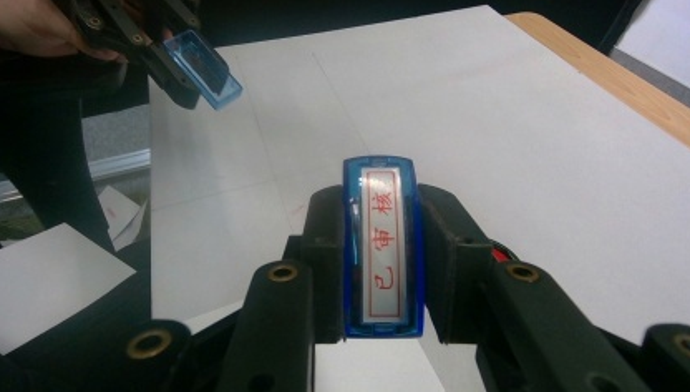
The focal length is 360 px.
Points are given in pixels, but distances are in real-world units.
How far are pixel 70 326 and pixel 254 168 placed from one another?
0.601ft

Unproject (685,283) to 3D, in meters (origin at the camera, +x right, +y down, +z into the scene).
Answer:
(0.250, 0.064, 0.261)

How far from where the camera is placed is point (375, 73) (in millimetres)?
432

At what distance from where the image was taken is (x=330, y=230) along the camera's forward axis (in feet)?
0.26

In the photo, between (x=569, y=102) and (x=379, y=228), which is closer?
(x=379, y=228)

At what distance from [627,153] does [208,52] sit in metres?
0.39

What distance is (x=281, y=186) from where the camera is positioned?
320 millimetres

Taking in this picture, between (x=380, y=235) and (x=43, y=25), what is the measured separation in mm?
283

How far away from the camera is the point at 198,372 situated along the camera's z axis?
62 mm

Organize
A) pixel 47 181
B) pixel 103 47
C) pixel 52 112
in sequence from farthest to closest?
pixel 47 181
pixel 52 112
pixel 103 47

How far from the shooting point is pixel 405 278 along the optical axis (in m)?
0.08

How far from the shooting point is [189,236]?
0.29m

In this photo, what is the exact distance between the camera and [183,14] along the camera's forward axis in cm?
24.6

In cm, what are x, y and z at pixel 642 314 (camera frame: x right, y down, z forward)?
(20.5, 8.2, 24.5)

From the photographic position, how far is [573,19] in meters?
1.13

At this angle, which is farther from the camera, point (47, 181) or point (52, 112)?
point (47, 181)

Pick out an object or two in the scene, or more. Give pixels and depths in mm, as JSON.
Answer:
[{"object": "blue stamp", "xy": [383, 246], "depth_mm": 86}]

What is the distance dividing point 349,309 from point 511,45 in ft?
1.65
